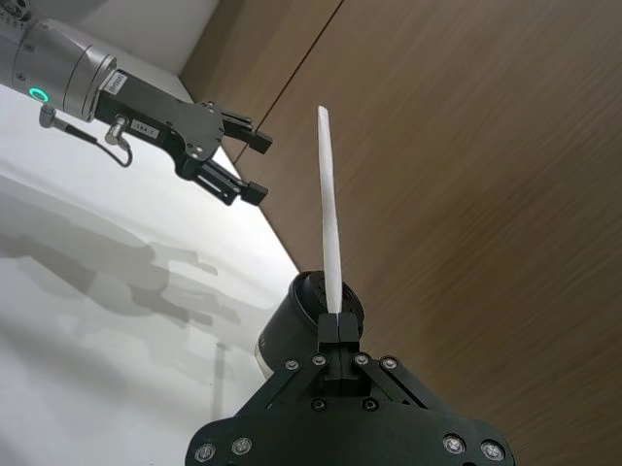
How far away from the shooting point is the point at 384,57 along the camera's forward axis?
0.545 meters

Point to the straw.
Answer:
[330,223]

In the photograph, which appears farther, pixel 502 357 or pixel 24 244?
pixel 502 357

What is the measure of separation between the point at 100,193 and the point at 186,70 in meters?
0.571

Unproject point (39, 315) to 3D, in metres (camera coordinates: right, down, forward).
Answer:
(-0.219, 0.066, 0.303)

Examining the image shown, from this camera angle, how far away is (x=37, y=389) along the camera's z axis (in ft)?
0.867

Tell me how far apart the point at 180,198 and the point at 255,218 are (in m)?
0.136

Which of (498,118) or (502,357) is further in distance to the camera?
(498,118)

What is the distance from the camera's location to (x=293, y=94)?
661 mm

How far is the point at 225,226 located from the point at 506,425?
427 millimetres

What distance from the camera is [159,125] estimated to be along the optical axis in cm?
30.5

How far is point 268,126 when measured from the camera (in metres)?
0.697

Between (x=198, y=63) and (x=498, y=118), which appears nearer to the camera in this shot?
(x=498, y=118)

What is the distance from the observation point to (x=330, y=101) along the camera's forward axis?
60.2cm

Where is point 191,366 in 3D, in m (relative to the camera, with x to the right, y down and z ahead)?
(-0.112, 0.124, 0.353)

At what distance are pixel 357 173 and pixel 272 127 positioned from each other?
0.218 metres

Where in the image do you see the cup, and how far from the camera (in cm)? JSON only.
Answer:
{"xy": [293, 331], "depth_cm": 36.5}

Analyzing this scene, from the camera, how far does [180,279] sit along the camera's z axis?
16.81 inches

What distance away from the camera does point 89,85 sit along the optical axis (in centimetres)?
28.0
